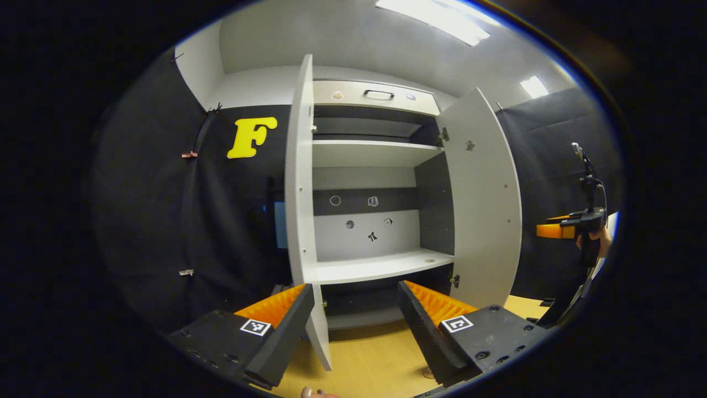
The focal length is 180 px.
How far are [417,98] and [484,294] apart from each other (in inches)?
33.58

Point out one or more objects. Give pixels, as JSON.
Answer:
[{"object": "wooden table", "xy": [370, 359]}]

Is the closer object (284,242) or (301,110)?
(301,110)

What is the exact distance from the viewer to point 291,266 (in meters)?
0.20

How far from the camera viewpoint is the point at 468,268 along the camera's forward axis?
1.475ft

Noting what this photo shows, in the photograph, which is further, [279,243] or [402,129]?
[279,243]

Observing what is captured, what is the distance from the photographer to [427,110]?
57.4 centimetres

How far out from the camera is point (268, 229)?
89.4cm

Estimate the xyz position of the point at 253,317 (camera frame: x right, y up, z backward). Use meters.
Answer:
(-0.063, -0.084, -0.077)

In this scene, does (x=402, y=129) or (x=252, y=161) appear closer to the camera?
(x=402, y=129)

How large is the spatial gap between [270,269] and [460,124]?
1170mm

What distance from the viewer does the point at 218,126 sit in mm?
827

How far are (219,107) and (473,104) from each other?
1.50 meters

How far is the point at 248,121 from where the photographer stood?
91.8 cm

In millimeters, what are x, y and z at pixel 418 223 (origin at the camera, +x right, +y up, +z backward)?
(326, -118, -813)

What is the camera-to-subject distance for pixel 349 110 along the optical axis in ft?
1.85

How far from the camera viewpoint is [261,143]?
0.93 metres

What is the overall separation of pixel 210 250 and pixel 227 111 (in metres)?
1.06
